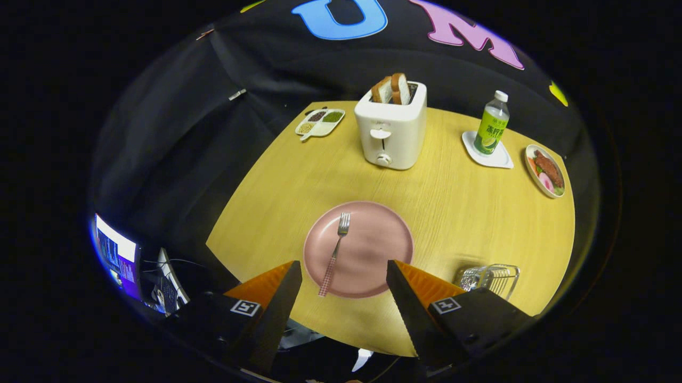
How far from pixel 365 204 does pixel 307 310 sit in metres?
0.273

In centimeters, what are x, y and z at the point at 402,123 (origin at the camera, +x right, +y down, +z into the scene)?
(9.6, -14.5, 25.8)

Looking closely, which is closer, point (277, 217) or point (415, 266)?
point (415, 266)

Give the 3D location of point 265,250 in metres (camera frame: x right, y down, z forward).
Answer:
(-0.182, 0.135, 0.354)

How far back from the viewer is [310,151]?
0.505m

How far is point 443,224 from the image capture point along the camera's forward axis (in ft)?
0.957

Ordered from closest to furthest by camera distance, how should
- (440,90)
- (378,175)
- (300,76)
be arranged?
1. (378,175)
2. (440,90)
3. (300,76)

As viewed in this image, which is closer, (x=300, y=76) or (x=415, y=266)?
(x=415, y=266)

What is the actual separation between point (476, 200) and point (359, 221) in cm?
25.6

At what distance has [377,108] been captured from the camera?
0.905ft

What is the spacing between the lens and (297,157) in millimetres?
506

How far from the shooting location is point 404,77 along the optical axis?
279 millimetres

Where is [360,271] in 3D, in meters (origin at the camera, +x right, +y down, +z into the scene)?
(0.027, 0.148, 0.282)

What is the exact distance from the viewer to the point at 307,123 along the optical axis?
1.916 ft

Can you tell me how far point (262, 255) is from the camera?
34.9cm

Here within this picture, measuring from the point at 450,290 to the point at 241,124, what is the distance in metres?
1.086

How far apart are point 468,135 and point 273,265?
2.050 ft

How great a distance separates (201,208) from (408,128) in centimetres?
101.2

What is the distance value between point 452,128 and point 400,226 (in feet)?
1.272

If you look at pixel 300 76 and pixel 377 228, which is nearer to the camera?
pixel 377 228

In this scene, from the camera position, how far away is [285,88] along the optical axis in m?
0.668

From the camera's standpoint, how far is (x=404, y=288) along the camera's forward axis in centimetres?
9.8

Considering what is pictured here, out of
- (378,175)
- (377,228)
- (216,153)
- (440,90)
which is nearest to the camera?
(377,228)
